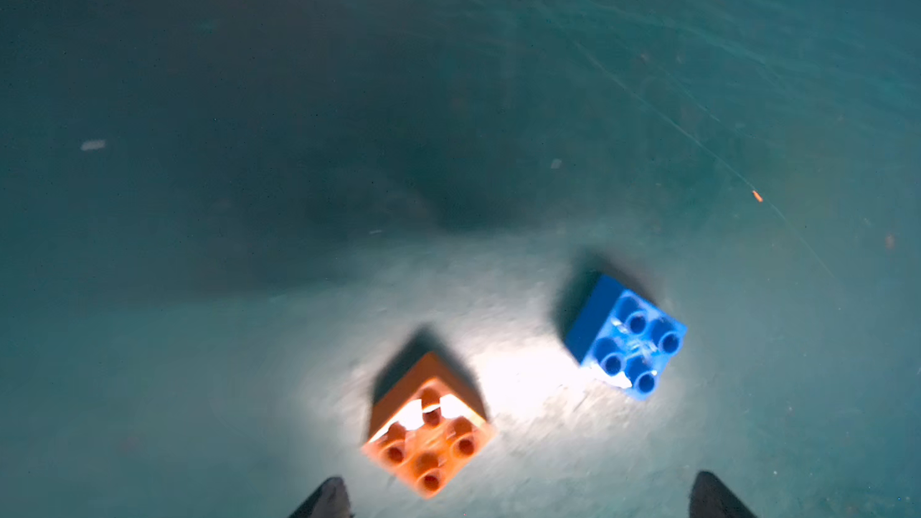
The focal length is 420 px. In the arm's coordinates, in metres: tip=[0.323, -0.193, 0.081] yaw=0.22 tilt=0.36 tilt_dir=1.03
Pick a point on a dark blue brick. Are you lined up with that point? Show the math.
Dark blue brick: pixel (627, 342)
Spot straight below the gripper: (477, 339)
Gap right in the image ≈ 0.051 m
Gap up in the image ≈ 0.001 m
Image right, in the arm's axes = (cos(yaw), sin(yaw)) = (cos(0.22), sin(0.22)) = (0.976, 0.218)
Image up, in the arm's axes = (-sin(yaw), cos(yaw)) = (-0.218, 0.976)
Move = gap right × image right + gap up × image up = 0.051 × (0.976, 0.218) + 0.001 × (-0.218, 0.976) = (0.050, 0.012) m
New position = tip + move = (0.323, -0.193) + (0.050, 0.012) = (0.373, -0.181) m
Distance to move = √(0.050² + 0.012²) = 0.051 m
Lined up (within 0.02 m)? 0.051 ≥ 0.02, so no
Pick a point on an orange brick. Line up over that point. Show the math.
Orange brick: pixel (428, 432)
Spot straight below the gripper: (477, 339)
Gap right in the image ≈ -0.020 m
Gap up in the image ≈ -0.020 m
Image right, in the arm's axes = (cos(yaw), sin(yaw)) = (cos(0.22), sin(0.22)) = (0.976, 0.218)
Image up, in the arm's axes = (-sin(yaw), cos(yaw)) = (-0.218, 0.976)
Move = gap right × image right + gap up × image up = -0.020 × (0.976, 0.218) + (-0.020) × (-0.218, 0.976) = (-0.015, -0.024) m
New position = tip + move = (0.323, -0.193) + (-0.015, -0.024) = (0.308, -0.217) m
Distance to move = √((-0.015)² + (-0.024)²) = 0.028 m
Lined up before moving (within 0.02 m)? 0.028 ≥ 0.02, so no
